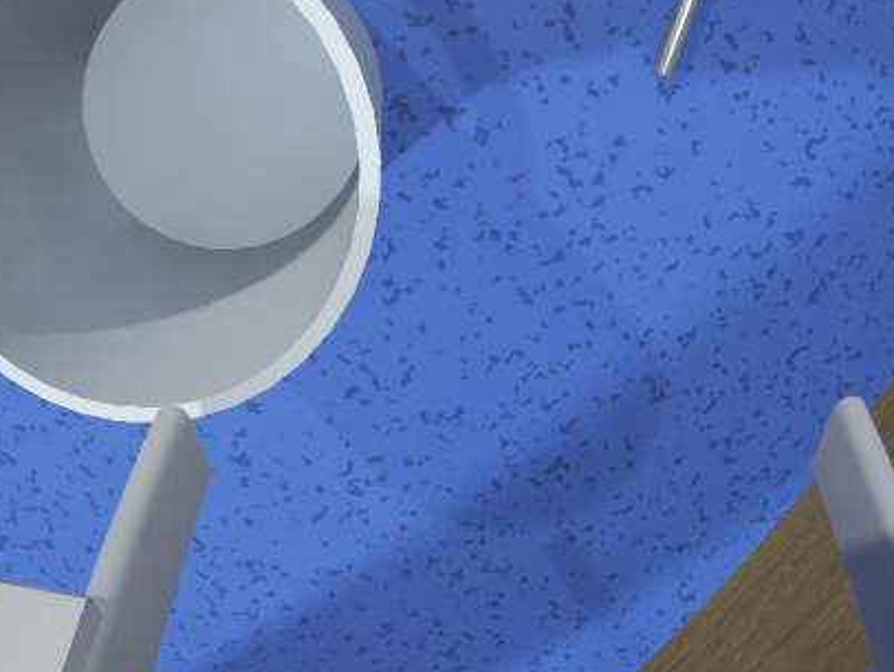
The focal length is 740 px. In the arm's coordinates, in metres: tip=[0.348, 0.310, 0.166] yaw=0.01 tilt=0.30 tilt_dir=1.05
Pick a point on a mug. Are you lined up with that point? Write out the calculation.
Mug: at (144, 135)
Spot straight below the gripper: (451, 238)
Offset right in the image: about -0.080 m
Offset up in the image: about 0.037 m
Image right, in the arm's axes = (cos(yaw), sin(yaw)) = (cos(0.01), sin(0.01)) = (1.000, 0.010)
Image up, in the arm's axes = (-sin(yaw), cos(yaw)) = (-0.010, 1.000)
Move = offset right * image right + offset up * image up = -0.080 * (1.000, 0.010) + 0.037 * (-0.010, 1.000) = (-0.080, 0.036) m
Target = tip + move = (0.348, 0.310) + (-0.080, 0.036) = (0.268, 0.346) m
Distance to move = sqrt((-0.080)^2 + 0.036^2) = 0.088 m
Lined up (within 0.02 m)? 0.088 >= 0.02, so no
